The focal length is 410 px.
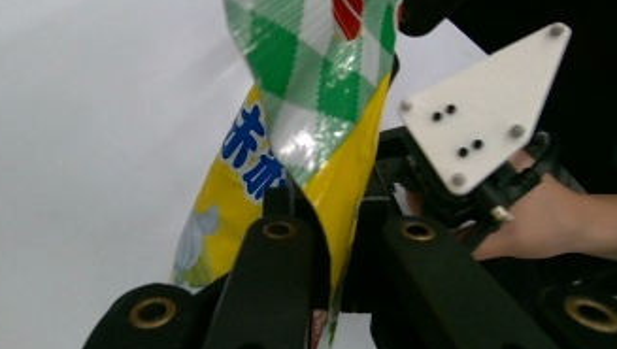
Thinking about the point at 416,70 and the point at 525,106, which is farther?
the point at 416,70

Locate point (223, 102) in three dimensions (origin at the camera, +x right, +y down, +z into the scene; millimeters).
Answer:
(-68, -57, 321)

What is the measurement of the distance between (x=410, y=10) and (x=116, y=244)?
0.843ft

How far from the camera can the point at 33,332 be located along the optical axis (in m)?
0.208

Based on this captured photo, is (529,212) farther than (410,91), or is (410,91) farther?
(410,91)

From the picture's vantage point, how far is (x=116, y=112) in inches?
10.85

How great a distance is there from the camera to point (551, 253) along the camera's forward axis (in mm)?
288

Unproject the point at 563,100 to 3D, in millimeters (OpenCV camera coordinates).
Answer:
(751, -219, 1249)

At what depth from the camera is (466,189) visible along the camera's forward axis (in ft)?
0.600

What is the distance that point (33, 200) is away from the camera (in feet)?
0.758

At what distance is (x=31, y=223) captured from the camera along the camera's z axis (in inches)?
8.90

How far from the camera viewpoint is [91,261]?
0.770ft

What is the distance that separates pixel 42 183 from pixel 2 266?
0.051 m

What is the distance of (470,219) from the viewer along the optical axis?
9.26 inches

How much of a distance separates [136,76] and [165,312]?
0.274m

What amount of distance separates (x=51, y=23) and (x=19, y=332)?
209 millimetres

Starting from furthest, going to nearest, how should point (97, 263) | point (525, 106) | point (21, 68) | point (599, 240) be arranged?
point (599, 240)
point (21, 68)
point (97, 263)
point (525, 106)
